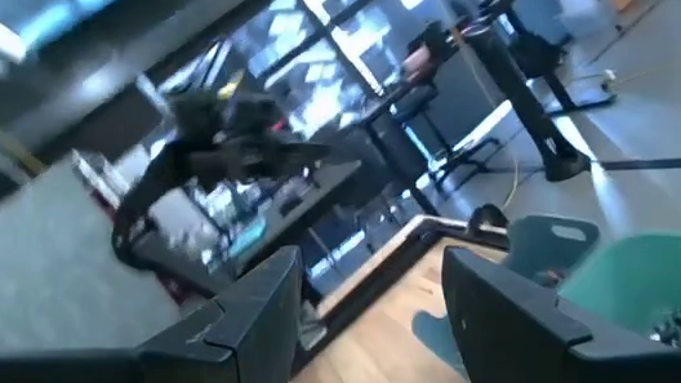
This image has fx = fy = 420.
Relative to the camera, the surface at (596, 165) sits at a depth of 2.30 m.
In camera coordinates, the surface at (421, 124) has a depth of 3.56 m.
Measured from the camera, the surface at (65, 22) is 2.94 m away.
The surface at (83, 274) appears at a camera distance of 2.01 m.
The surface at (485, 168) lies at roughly 3.24 m from the camera.
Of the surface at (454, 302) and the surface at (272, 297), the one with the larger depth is the surface at (454, 302).
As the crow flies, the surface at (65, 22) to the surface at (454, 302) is 3.68 m.
